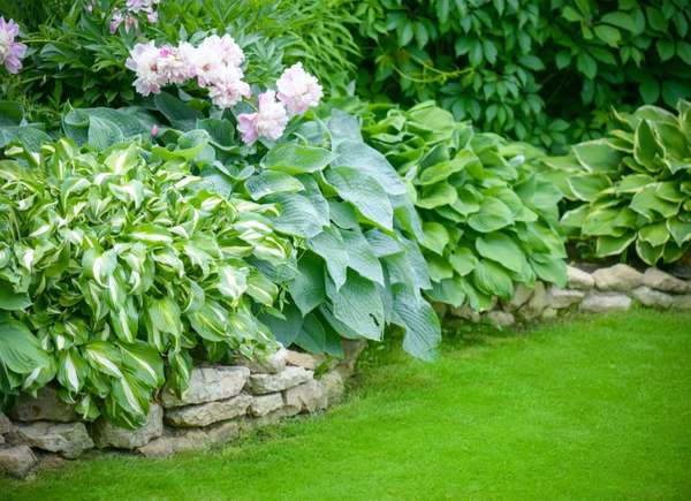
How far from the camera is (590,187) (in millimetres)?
11758

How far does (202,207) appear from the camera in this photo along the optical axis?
23.7ft

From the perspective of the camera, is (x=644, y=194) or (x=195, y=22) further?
(x=644, y=194)

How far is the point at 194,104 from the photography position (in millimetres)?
8663

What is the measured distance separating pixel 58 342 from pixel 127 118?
2039 millimetres

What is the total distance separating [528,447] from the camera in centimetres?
749

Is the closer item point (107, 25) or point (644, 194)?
point (107, 25)

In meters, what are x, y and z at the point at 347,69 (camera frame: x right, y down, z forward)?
(0.01, -1.17, 12.23)

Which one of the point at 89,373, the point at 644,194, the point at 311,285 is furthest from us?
the point at 644,194

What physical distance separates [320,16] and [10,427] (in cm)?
435

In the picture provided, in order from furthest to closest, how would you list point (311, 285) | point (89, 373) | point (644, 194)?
point (644, 194) → point (311, 285) → point (89, 373)

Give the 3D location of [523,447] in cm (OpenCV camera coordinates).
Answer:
(70, 78, 749)

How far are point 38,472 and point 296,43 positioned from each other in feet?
11.9

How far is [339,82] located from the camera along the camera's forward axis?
11027mm

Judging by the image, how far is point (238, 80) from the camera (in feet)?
26.7

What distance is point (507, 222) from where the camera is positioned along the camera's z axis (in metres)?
9.96

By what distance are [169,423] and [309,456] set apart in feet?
1.82

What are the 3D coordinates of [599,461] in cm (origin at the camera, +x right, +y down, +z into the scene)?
(97, 81, 724)

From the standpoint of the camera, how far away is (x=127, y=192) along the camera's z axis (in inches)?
273

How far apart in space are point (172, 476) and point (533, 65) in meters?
6.44

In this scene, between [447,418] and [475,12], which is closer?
[447,418]

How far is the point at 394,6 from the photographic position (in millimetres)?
12190

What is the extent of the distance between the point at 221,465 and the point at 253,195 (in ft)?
4.18
